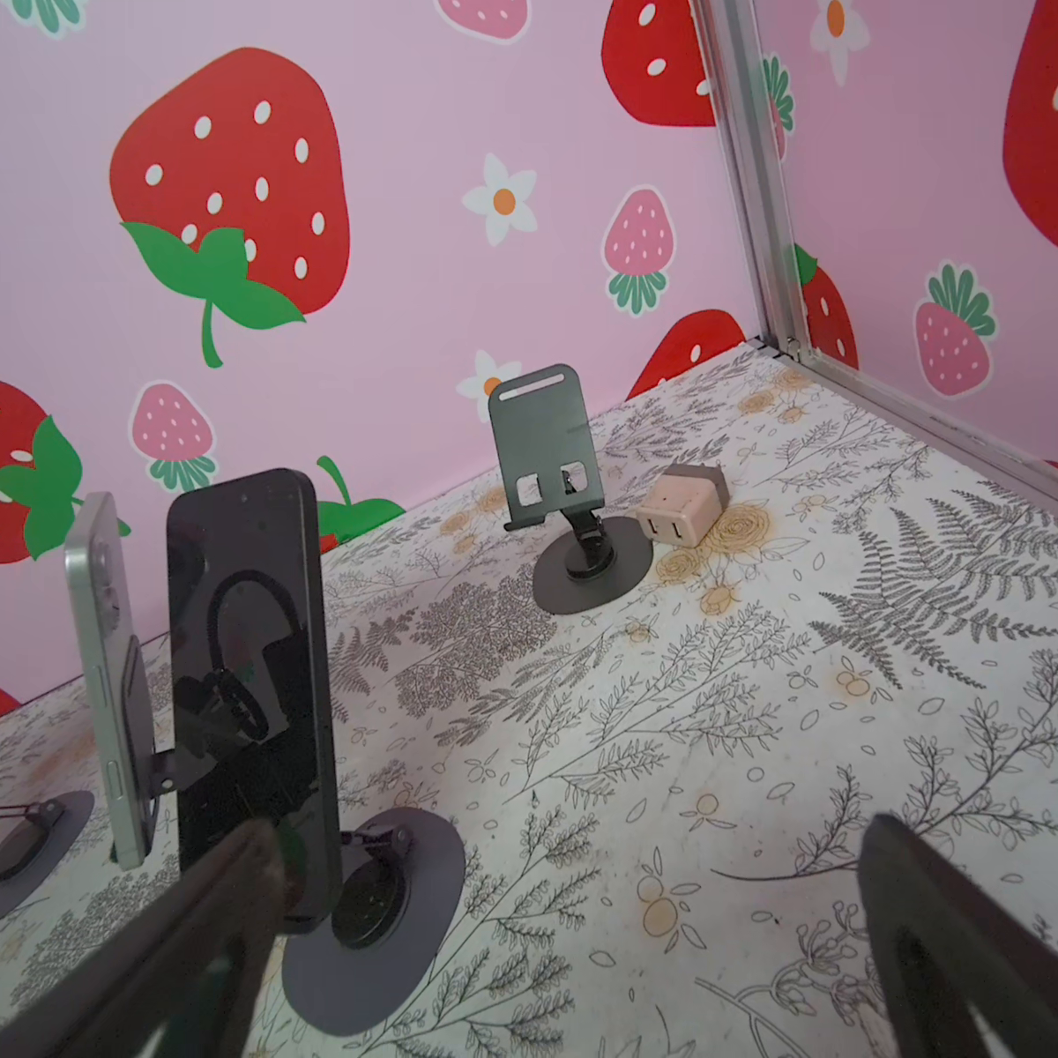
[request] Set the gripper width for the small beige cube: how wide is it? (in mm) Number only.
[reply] 44
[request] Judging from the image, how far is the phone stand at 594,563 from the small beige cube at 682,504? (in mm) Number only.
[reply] 66
